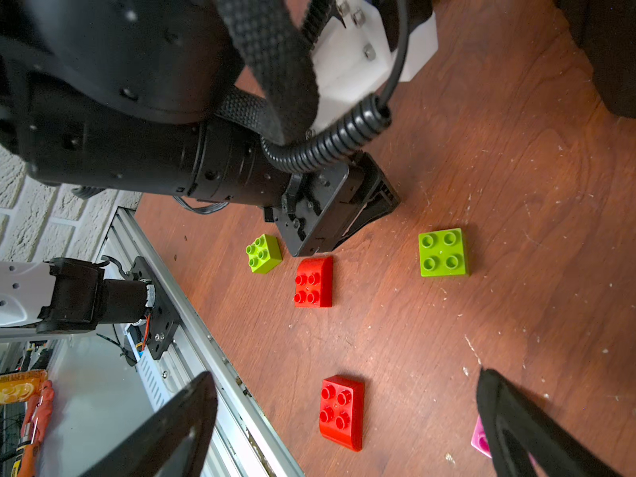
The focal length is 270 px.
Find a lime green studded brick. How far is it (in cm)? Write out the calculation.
Location: (440, 245)
Edges: (419, 256), (464, 251)
Size in the image = √((464 − 419)² + (256 − 251)²) = 45 px
Physical size ≈ 3.2 cm
Depth = focal length × physical size / size in the image = 270 × 3.2 / 45 = 19.2 cm
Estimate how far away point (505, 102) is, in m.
0.210
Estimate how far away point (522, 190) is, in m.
0.193
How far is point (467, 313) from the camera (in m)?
0.197
